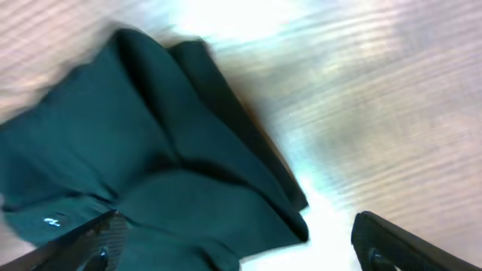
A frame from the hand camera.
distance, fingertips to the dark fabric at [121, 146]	15.1 cm
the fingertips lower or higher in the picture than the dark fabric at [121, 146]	lower
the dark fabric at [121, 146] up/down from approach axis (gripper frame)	2.4 cm down
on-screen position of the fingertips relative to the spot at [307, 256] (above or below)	above
